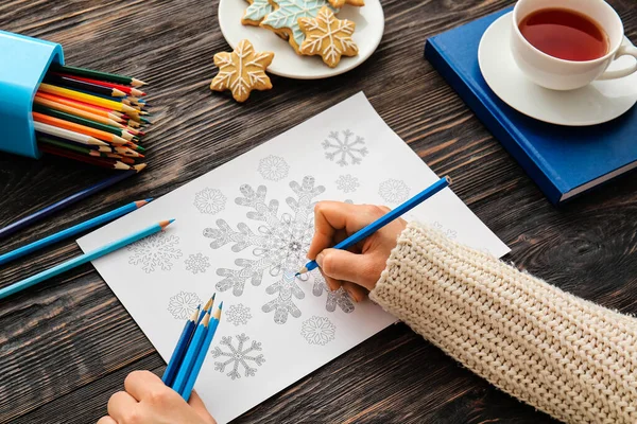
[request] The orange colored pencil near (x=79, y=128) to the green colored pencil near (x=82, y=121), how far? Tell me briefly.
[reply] Straight line: 0.8 cm.
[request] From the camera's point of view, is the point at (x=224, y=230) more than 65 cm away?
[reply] Yes.
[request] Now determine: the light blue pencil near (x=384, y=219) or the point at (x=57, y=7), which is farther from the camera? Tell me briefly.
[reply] The point at (x=57, y=7) sits farther back.
